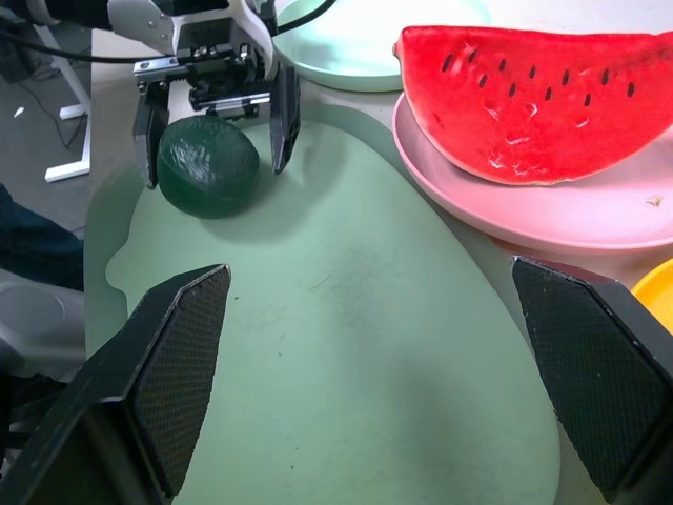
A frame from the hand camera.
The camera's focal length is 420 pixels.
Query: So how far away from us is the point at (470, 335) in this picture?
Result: roughly 0.190 m
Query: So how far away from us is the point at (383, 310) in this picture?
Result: roughly 0.203 m
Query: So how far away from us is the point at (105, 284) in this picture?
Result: roughly 0.228 m
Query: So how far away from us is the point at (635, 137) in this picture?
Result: roughly 0.221 m
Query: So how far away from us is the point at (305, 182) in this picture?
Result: roughly 0.264 m
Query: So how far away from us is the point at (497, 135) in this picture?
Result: roughly 0.234 m
